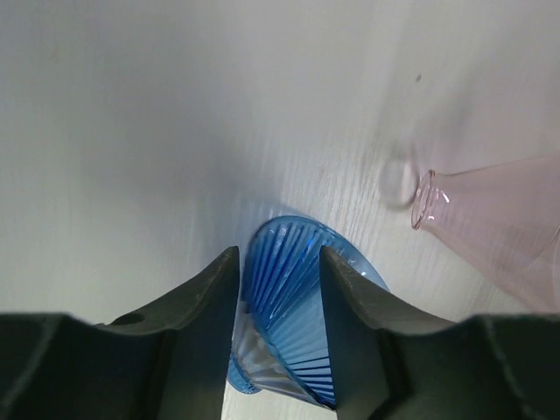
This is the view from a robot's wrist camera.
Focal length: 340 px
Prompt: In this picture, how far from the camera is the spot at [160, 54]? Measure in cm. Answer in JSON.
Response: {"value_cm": 14.8}

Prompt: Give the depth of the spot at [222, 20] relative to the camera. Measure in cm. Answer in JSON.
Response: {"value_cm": 14.8}

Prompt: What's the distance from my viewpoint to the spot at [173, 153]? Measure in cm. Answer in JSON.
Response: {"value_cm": 16.3}

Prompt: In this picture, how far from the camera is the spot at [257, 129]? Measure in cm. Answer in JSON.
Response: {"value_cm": 16.5}

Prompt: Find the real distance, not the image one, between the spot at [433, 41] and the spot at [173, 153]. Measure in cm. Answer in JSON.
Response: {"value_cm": 13.7}

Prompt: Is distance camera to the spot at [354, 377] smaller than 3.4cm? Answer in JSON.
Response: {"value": false}

